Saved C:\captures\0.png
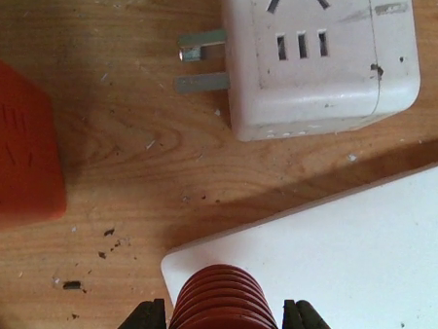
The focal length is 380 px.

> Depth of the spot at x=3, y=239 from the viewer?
About 16.8 centimeters.
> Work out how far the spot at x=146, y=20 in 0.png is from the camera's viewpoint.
Looks like 17.5 centimeters.
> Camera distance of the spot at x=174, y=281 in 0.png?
Around 15.3 centimeters.
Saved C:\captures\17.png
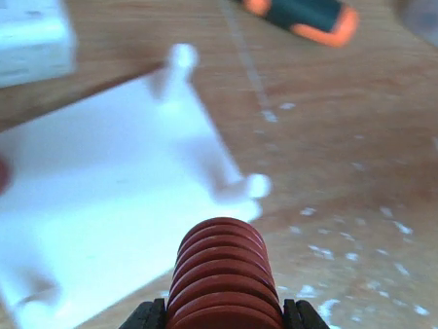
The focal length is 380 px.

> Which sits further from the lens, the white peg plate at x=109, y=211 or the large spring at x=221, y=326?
It's the white peg plate.
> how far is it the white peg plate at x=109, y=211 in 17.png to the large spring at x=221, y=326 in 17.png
~16.8 centimeters
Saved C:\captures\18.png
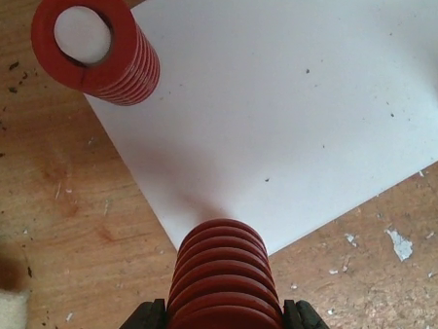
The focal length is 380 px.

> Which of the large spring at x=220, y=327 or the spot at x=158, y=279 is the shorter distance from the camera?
The large spring at x=220, y=327 is nearer the lens.
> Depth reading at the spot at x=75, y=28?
Depth: 10.3 centimeters.
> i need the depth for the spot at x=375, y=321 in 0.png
Roughly 15.2 centimeters from the viewpoint.
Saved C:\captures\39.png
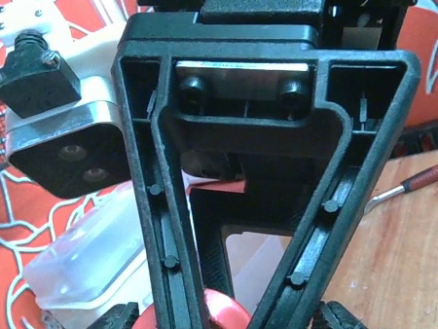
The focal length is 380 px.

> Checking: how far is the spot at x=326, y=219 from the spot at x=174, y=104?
They're about 4.1 centimeters apart.
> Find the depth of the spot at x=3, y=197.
The depth is 59.7 centimeters.
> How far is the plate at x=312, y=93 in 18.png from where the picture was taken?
Maybe 16.4 centimeters.
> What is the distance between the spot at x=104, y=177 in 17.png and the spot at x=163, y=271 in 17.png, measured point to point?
approx 6.9 centimeters
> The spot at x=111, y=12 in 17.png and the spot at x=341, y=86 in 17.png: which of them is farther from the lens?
Probably the spot at x=341, y=86 in 17.png.
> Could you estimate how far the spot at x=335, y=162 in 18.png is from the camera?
That's 16.6 centimeters.
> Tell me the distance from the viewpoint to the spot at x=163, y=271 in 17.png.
That's 23.4 centimeters.
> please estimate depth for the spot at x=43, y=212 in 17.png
About 22.0 centimeters from the camera.
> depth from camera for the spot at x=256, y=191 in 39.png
That's 13.5 centimeters.
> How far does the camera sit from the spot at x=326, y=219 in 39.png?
Estimated at 7.6 centimeters.
